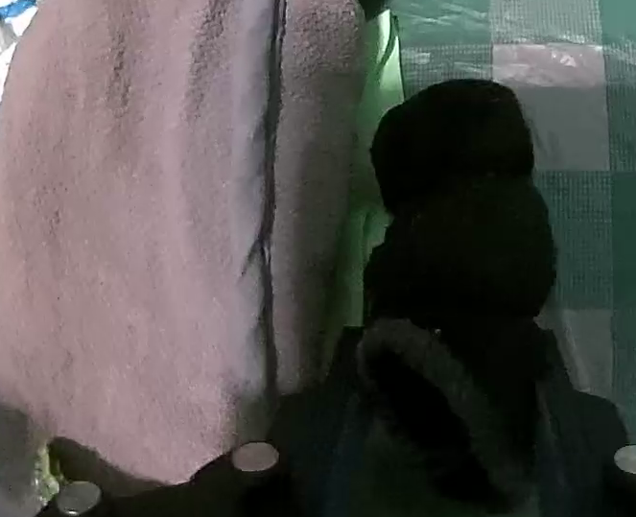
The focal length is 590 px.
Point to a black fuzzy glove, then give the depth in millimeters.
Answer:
(461,214), 120 millimeters

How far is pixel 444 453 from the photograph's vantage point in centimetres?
11.0

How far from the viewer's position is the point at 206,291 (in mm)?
127

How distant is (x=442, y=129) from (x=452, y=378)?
6.0 cm

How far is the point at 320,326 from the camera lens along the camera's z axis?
0.134 m

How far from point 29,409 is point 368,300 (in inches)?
3.72

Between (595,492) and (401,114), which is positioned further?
(401,114)

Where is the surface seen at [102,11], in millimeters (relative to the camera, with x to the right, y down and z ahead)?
(-52, -54, 122)

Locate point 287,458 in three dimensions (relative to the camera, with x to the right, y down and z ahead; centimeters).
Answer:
(-0.5, 3.0, 8.5)

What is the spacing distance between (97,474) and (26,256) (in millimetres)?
54

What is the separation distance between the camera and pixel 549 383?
9.5 cm

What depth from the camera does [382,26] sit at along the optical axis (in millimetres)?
149

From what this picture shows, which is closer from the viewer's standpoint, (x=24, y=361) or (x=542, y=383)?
(x=542, y=383)

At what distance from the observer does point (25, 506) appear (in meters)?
0.169

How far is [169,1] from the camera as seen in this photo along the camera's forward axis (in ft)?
0.391

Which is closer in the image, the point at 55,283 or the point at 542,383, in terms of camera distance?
the point at 542,383

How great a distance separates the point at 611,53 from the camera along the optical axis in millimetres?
134

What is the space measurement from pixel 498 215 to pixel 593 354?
44 millimetres
